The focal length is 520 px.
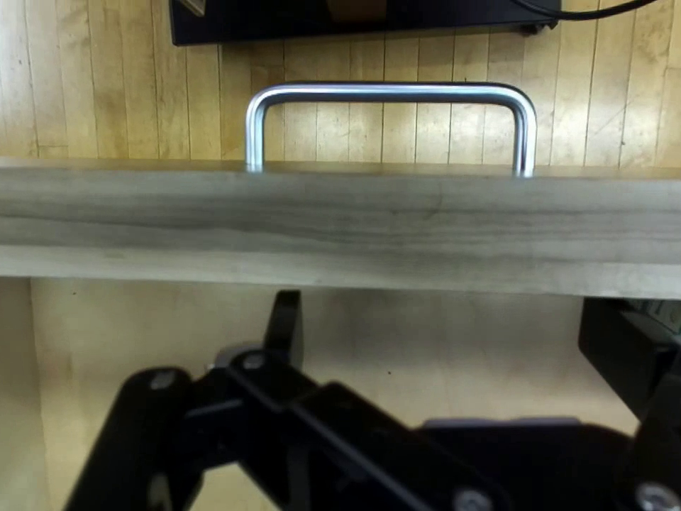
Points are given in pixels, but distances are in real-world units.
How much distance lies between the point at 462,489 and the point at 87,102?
40.31 inches

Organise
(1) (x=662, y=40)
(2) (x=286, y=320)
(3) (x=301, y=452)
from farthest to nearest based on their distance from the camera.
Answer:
(1) (x=662, y=40) → (2) (x=286, y=320) → (3) (x=301, y=452)

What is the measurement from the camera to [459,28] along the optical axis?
2.766 feet

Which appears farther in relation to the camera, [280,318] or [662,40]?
[662,40]

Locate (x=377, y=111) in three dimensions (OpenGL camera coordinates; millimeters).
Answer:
(62, 248, -892)

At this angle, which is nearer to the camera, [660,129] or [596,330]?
[596,330]

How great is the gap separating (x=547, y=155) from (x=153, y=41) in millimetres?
706

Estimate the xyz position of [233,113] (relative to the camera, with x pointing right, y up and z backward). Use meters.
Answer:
(-0.188, 0.248, -0.912)

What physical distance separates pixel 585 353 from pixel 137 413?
127 millimetres

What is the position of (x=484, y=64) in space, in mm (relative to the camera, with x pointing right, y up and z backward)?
(240, 319, -867)

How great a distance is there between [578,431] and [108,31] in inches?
40.06

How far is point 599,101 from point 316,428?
36.67 inches

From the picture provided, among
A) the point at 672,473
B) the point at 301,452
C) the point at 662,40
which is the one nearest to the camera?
the point at 672,473

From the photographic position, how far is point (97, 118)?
3.061 ft

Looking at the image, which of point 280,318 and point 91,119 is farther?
point 91,119

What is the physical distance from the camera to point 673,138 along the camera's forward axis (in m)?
0.861

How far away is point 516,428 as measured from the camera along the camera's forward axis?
0.096m

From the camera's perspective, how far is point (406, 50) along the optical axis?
2.863 ft

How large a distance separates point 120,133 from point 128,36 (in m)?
0.167

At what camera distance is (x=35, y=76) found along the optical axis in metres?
0.930

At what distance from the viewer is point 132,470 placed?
0.084 meters

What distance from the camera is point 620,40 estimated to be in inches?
33.14

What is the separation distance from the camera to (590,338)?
0.505ft
